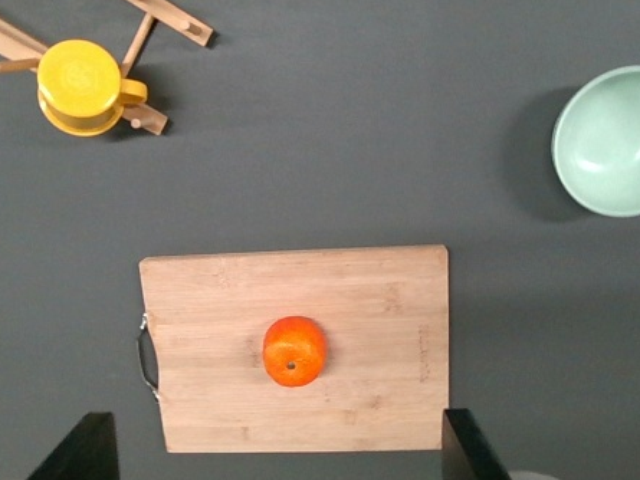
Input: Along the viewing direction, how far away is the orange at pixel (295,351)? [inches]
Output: 22.0 in
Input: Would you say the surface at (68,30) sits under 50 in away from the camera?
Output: yes
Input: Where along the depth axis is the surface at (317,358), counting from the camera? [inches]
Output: 22.2 in
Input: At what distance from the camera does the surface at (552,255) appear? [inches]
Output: 22.9 in
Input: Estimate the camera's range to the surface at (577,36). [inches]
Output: 20.9 in
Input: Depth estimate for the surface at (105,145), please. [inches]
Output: 23.0 in
